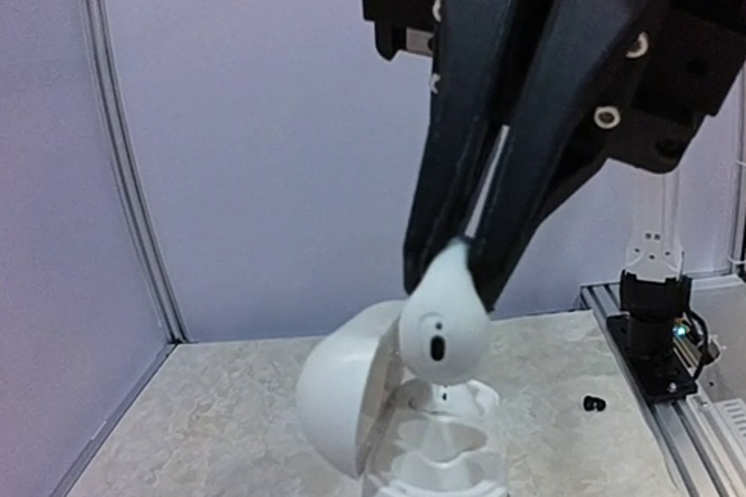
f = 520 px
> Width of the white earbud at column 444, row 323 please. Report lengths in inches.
0.4in.
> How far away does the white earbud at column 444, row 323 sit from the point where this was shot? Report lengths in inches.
2.7in.
